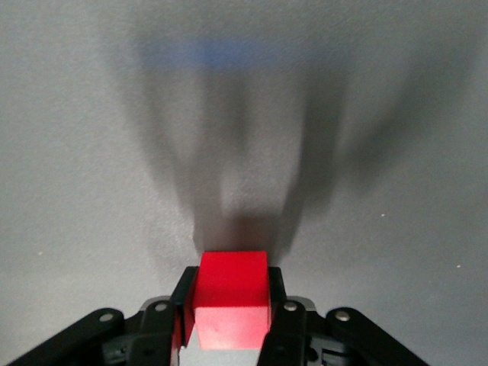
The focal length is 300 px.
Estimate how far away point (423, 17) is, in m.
0.102
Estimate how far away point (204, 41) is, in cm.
10.6
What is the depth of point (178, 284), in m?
0.141
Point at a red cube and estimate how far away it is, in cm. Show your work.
Position in the image: (231, 294)
Edge pixels: (232, 252), (232, 348)
Size in pixels = 348 - 252 = 96 px
True size ≈ 4.6 cm
Distance from the camera = focal length · true size / size in pixels = 300 · 4.6 / 96 = 14.4 cm
